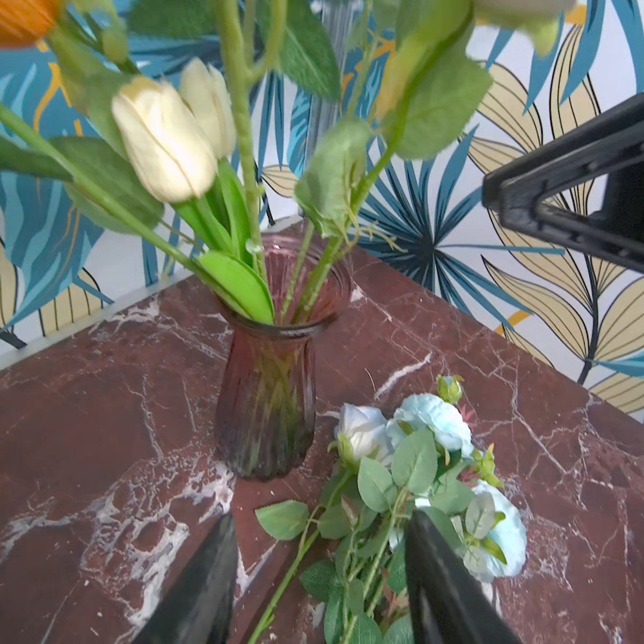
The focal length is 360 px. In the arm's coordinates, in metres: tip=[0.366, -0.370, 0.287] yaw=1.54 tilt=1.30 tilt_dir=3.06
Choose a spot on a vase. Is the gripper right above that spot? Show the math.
Vase: pixel (269, 400)
Where the gripper would land: below the image
Gap right in the image ≈ -0.016 m
Gap up in the image ≈ 0.137 m
Image right, in the arm's axes = (cos(yaw), sin(yaw)) = (cos(1.54), sin(1.54)) = (0.031, 1.000)
Image up, in the arm's axes = (-sin(yaw), cos(yaw)) = (-1.000, 0.031)
Move = gap right * image right + gap up * image up = -0.016 * (0.031, 1.000) + 0.137 * (-1.000, 0.031) = (-0.137, -0.012) m
Goal = tip + move = (0.366, -0.370) + (-0.137, -0.012) = (0.229, -0.382) m
Distance to move = sqrt((-0.137)^2 + (-0.012)^2) = 0.138 m
Lined up (within 0.02 m)? 0.138 >= 0.02, so no
